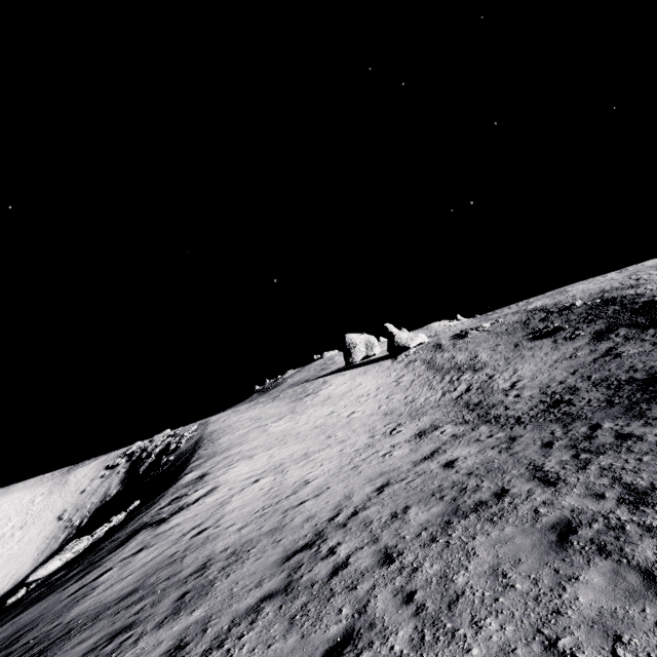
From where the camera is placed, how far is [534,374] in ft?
83.5

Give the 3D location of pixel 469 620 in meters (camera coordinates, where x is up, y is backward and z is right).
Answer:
(-3.70, -4.16, 1.79)

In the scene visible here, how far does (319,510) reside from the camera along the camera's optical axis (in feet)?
35.9

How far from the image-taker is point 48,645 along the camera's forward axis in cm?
778

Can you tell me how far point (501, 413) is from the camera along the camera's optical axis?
1827 cm

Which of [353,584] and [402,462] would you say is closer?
[353,584]

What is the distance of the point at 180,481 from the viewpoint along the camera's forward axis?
23266 millimetres

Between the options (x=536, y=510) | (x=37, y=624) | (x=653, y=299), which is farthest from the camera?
(x=653, y=299)

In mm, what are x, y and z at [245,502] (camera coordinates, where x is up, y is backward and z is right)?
(-7693, -14523, -3654)

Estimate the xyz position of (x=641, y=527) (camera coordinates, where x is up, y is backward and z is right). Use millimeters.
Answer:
(-2950, -4879, 4643)

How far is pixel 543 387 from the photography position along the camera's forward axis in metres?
21.1

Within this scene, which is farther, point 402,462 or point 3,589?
point 3,589

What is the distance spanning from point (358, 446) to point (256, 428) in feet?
59.1

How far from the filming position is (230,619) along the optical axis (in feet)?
19.9

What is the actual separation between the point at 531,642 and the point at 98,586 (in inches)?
503

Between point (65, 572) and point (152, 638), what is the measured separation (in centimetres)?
1252

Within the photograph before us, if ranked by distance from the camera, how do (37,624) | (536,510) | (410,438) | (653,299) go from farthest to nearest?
1. (653,299)
2. (410,438)
3. (37,624)
4. (536,510)

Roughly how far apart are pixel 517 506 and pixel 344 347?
6172 cm

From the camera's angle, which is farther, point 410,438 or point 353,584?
point 410,438

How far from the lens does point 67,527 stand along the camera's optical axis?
154 feet

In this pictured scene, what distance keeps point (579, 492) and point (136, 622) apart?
9.86 metres

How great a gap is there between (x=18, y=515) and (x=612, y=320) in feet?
279

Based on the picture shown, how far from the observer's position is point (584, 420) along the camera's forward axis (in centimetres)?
1170
